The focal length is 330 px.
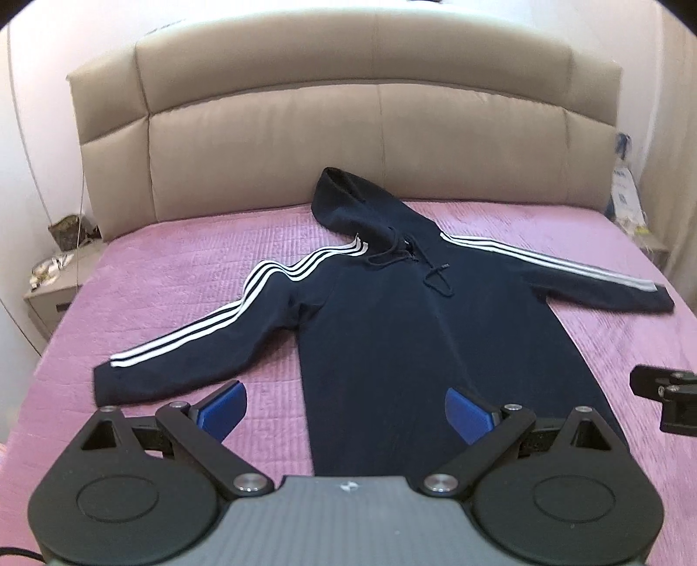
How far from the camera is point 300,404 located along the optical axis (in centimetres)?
47.8

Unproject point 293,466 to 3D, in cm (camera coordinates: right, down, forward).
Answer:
(-7.3, 21.5, 40.5)

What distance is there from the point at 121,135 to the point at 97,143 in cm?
9.6

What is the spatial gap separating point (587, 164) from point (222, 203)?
1.241 m

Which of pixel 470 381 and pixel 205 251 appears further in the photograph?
pixel 205 251

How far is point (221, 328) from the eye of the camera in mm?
586

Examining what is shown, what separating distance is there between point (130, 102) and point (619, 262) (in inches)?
60.58

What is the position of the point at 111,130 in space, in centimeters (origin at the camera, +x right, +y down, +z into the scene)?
(-72.1, -53.8, 70.5)

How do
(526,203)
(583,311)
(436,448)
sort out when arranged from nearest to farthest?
1. (436,448)
2. (583,311)
3. (526,203)

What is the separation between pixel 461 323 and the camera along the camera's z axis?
0.572 meters

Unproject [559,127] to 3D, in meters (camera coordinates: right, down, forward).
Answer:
(0.704, -0.596, 0.804)

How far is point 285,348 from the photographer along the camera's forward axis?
55.5cm

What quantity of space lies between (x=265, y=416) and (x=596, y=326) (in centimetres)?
70.9

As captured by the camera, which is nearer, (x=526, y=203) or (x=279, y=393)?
(x=279, y=393)

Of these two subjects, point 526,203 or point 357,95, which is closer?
point 357,95

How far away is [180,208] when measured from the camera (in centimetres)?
87.5

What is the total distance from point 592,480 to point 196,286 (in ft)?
2.476

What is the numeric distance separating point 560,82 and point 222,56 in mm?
1030

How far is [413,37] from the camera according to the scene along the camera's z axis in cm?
65.4

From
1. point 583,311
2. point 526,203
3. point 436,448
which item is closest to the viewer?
point 436,448

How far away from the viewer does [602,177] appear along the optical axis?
2.924 ft

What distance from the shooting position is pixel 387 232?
722 mm

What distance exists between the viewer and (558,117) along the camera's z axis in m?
0.789
